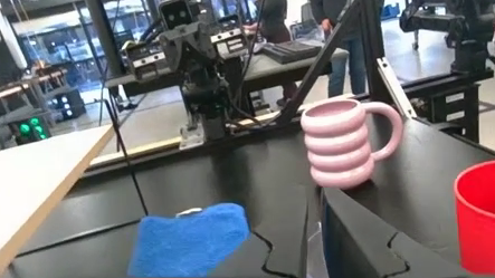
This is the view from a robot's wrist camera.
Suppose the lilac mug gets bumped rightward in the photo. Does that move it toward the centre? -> No.
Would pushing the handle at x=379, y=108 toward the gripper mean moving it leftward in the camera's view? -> Yes.
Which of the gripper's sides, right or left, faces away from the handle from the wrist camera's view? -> Left.
